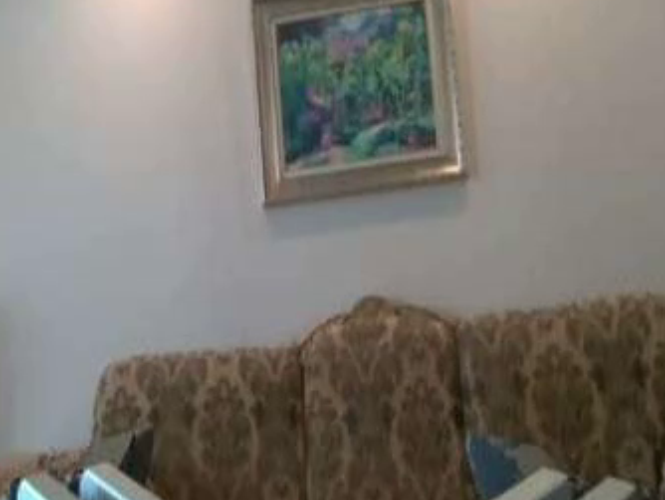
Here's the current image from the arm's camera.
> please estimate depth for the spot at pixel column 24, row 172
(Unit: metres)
2.574m
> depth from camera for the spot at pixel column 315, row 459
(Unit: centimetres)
211.4cm
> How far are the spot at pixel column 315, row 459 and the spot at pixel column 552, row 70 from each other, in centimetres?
140.8cm
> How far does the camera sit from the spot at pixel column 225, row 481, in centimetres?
208.2cm
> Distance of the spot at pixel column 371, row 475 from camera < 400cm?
yep
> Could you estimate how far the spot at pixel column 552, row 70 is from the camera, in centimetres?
252.4cm
